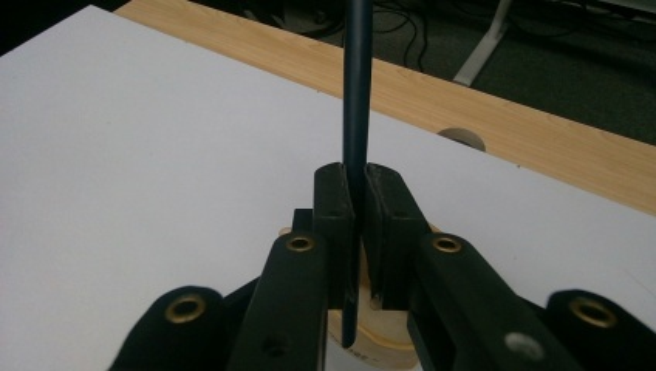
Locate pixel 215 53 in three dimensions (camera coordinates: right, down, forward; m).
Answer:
(-0.133, -0.160, 0.401)

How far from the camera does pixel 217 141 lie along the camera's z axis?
1.058 ft

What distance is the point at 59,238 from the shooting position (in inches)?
10.82

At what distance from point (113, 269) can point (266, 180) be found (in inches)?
5.38

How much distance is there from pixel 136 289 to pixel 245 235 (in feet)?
0.284

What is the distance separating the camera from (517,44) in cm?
157.1

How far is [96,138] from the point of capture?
0.336 meters

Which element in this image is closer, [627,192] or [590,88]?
[627,192]

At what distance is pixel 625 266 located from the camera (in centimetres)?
23.1

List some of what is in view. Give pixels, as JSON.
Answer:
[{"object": "dark pencil", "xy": [356, 93]}]

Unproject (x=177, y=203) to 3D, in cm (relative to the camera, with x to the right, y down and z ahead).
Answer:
(-12.8, 1.4, 28.6)

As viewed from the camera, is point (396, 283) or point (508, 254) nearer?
point (396, 283)

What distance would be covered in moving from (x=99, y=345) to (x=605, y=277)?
1.144ft

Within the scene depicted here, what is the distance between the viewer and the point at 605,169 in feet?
0.994

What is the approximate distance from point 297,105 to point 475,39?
5.195ft

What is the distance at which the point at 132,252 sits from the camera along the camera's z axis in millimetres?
263

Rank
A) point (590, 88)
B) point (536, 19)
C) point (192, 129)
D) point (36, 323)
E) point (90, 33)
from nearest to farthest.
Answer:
point (36, 323)
point (192, 129)
point (90, 33)
point (590, 88)
point (536, 19)

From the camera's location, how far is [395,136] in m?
0.310
